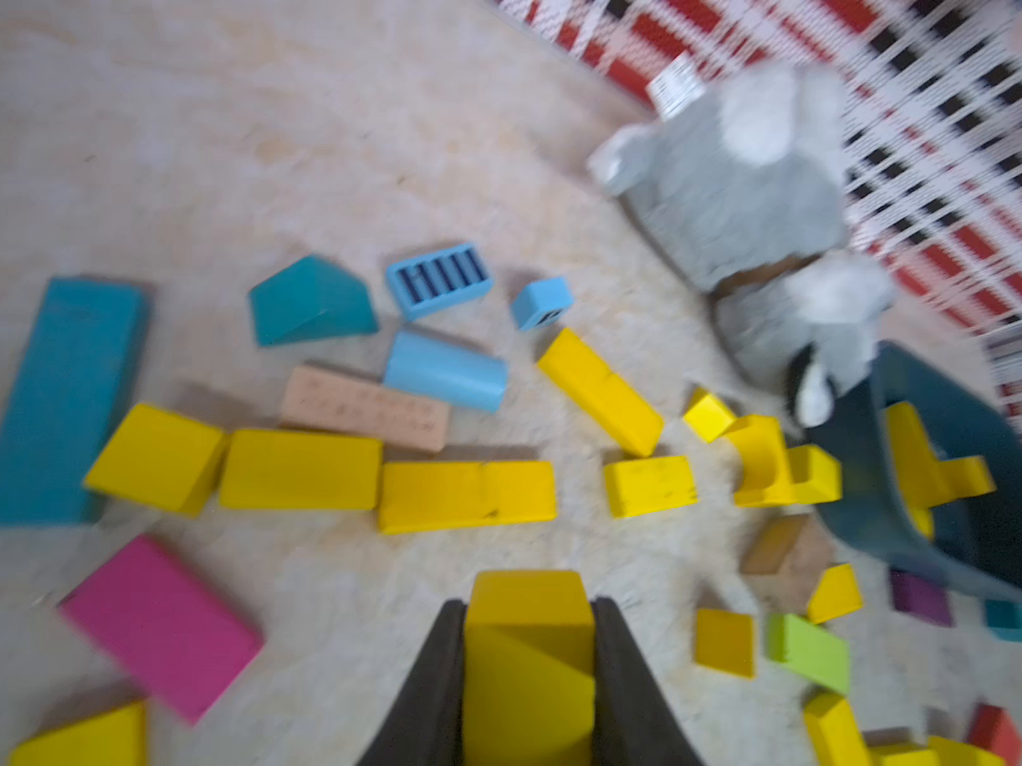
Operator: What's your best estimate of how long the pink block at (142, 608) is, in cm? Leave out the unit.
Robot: 5.9
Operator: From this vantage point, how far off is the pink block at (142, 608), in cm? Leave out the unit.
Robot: 15.0
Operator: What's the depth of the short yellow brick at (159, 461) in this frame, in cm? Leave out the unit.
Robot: 15.4
